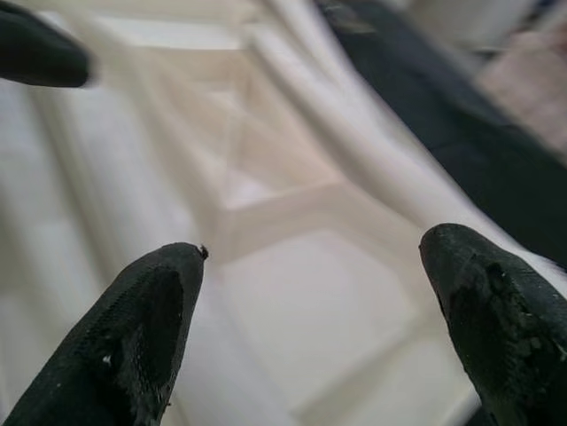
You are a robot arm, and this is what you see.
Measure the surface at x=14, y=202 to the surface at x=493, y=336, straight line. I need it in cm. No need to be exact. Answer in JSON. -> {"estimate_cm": 20}
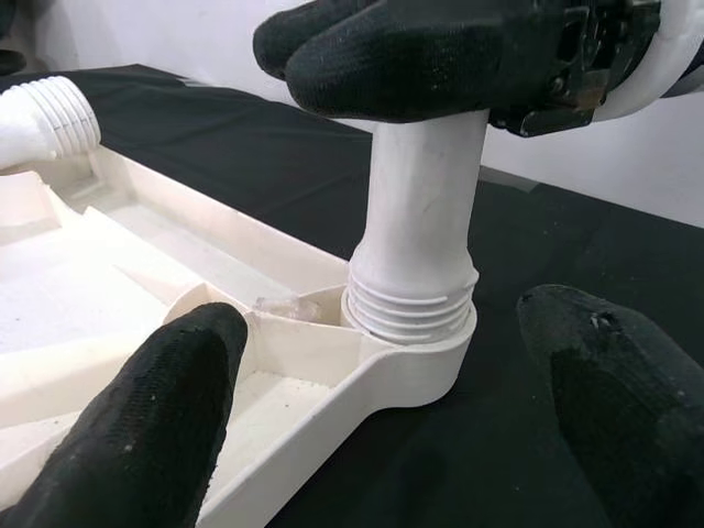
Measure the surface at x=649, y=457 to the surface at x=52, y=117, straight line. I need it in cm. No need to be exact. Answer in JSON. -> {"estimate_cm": 35}
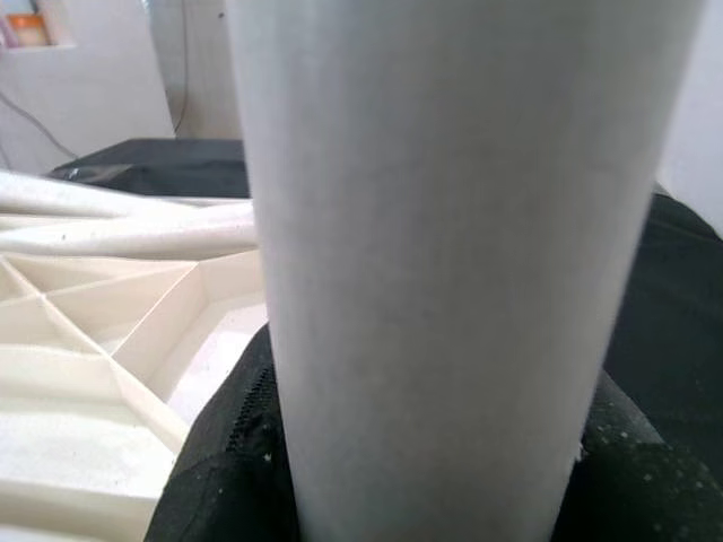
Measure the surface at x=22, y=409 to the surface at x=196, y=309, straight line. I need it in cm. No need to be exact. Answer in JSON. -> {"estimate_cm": 10}
